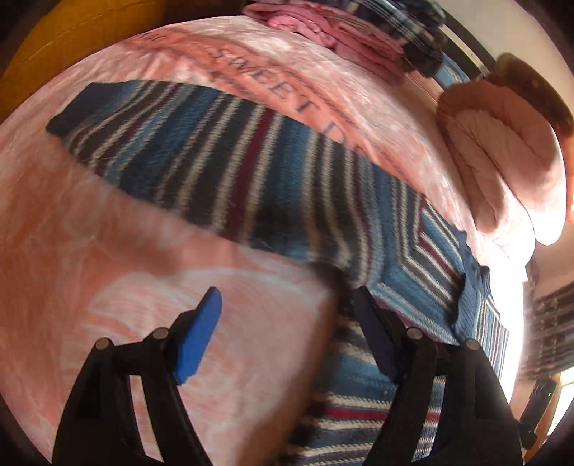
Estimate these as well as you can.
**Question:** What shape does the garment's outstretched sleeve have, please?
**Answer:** Long and tapered towards the cuff

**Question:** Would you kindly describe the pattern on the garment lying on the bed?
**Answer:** Multicoloured stripes

**Question:** Between the spot at (279, 111) and the pink plush blanket at pixel (107, 251), how far is it?
**Answer:** 22.1 centimeters

**Question:** What's the z-distance of the pink plush blanket at pixel (107, 251) from the camera?
**Answer:** 11.5 centimeters

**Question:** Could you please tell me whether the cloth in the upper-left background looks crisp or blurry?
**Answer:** Somewhat blurry

**Question:** Tell me if the spot at (197, 117) is farther away than the spot at (279, 111).
**Answer:** No

